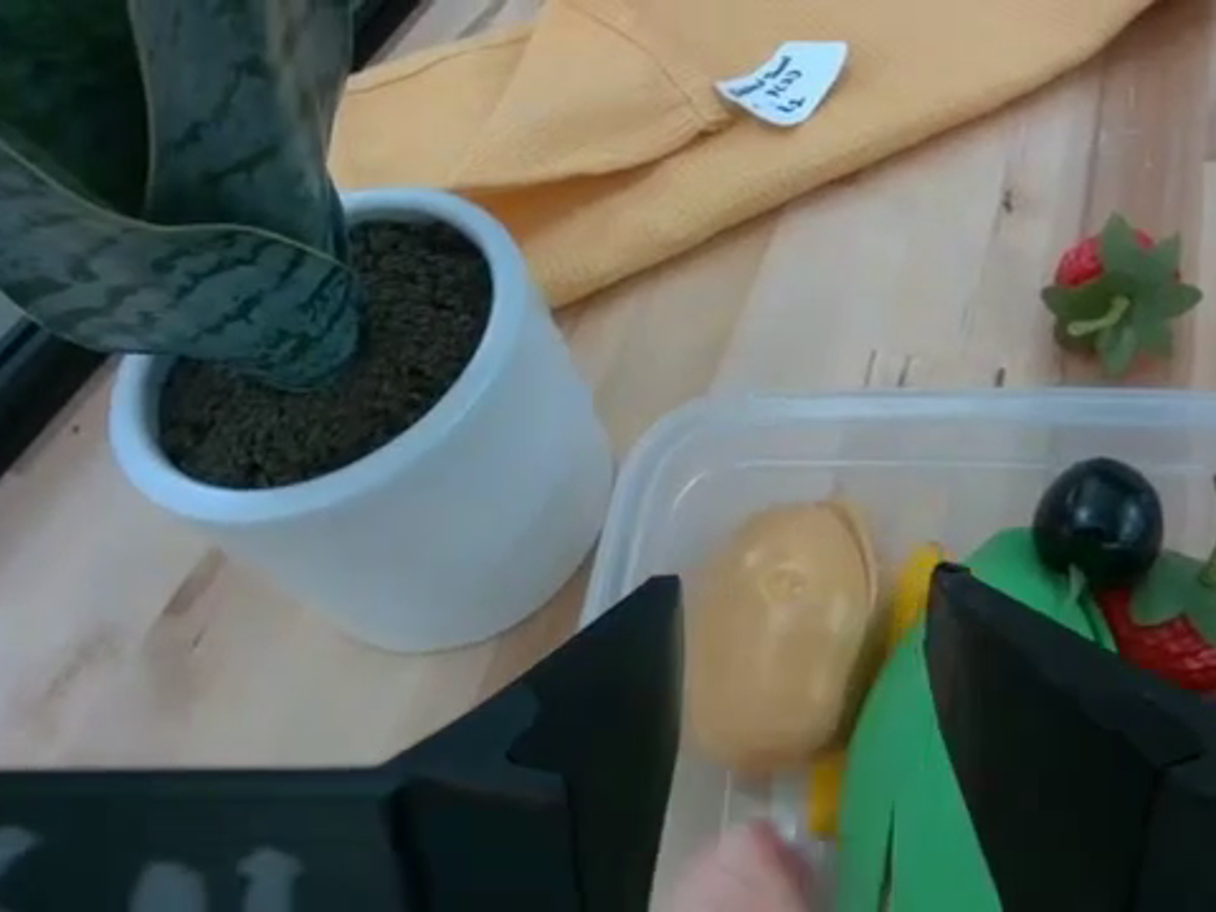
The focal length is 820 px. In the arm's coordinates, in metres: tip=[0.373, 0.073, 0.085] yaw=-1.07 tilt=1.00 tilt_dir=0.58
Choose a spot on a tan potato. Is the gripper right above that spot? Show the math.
Tan potato: pixel (776, 627)
Where the gripper would land: (818, 750)
Error right in the image: about -0.006 m
Error up in the image: about 0.022 m
Image right, in the arm's axes = (cos(yaw), sin(yaw)) = (cos(-1.07), sin(-1.07)) = (0.480, -0.877)
Image up, in the arm's axes = (-sin(yaw), cos(yaw)) = (0.877, 0.480)
Move = error right * image right + error up * image up = -0.006 * (0.480, -0.877) + 0.022 * (0.877, 0.480) = (0.016, 0.016) m
Goal = tip + move = (0.373, 0.073) + (0.016, 0.016) = (0.389, 0.089) m
Distance to move = sqrt(0.016^2 + 0.016^2) = 0.023 m
Lined up (within 0.02 m)? 0.023 >= 0.02, so no
